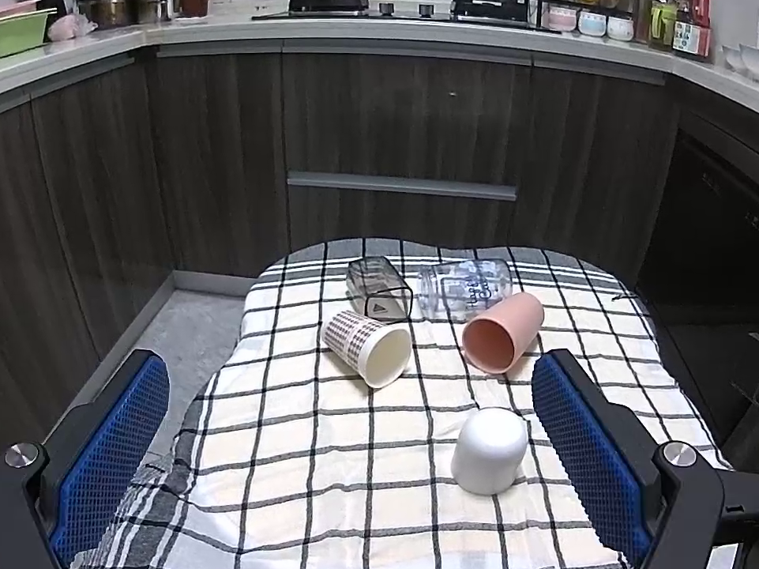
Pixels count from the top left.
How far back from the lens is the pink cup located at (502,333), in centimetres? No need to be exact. approx. 57 centimetres
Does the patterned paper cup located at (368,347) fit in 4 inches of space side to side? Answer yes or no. yes
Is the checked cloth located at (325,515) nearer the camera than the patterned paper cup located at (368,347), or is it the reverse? the checked cloth
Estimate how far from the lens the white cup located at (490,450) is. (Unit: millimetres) approx. 375 millimetres
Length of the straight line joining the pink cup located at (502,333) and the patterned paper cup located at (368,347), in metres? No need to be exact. approx. 0.18 metres
